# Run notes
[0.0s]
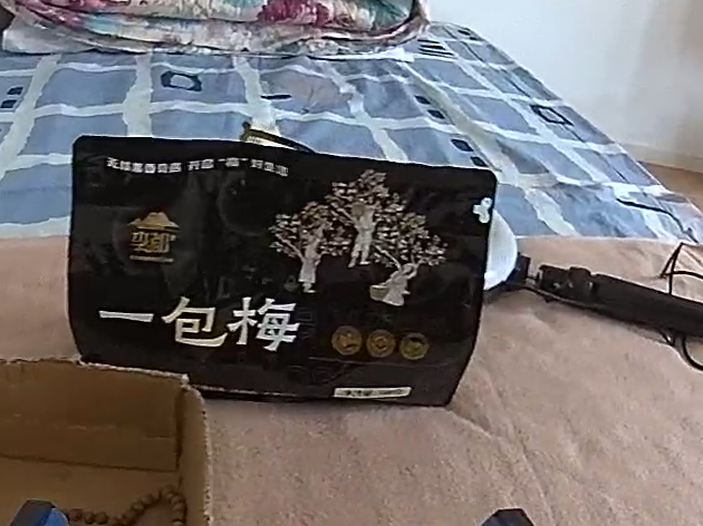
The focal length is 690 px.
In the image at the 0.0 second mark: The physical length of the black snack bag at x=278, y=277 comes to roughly 9 inches.
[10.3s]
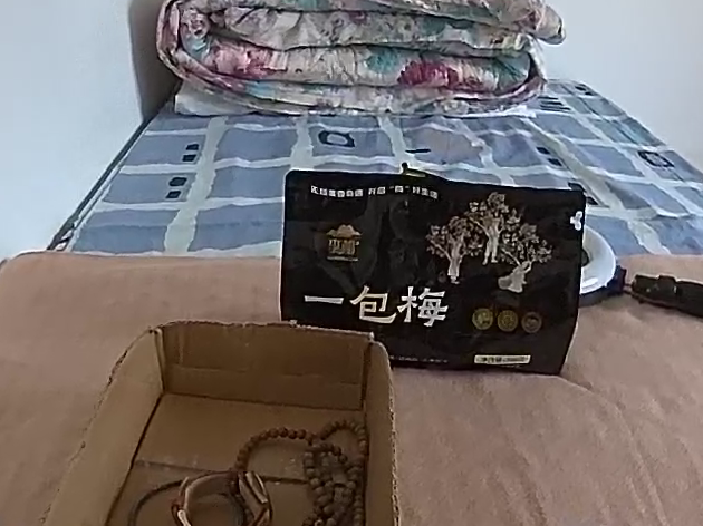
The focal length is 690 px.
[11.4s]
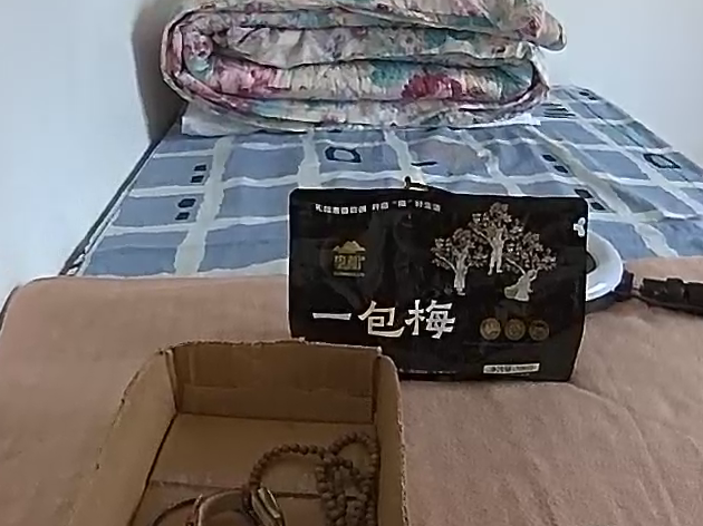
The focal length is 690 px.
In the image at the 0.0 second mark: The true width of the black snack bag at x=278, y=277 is 6 inches.
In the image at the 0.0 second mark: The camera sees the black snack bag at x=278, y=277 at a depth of 15 inches.
